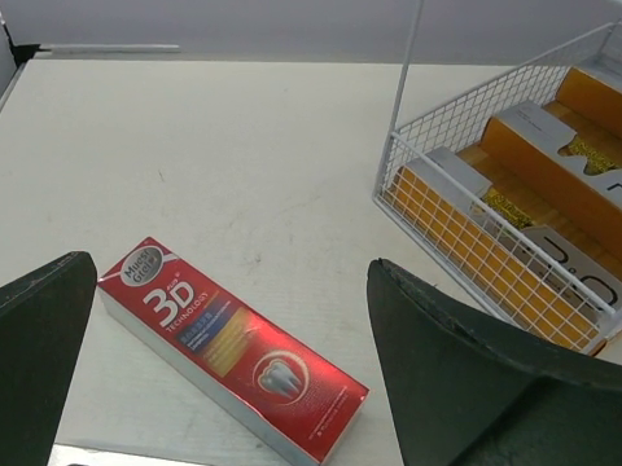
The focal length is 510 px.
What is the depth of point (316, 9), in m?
0.602
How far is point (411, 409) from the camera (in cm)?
11.2
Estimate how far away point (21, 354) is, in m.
0.102
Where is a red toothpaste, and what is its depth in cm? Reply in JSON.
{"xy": [290, 398], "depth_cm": 30.7}
